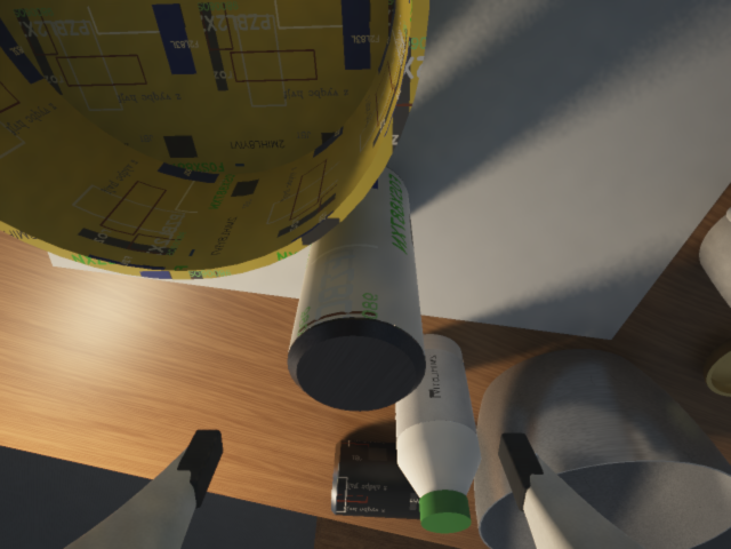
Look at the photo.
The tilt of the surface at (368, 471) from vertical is 17 deg.
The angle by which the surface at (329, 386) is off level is 0 deg.
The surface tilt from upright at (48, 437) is 90 deg.
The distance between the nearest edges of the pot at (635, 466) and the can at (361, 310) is 5.9 inches.
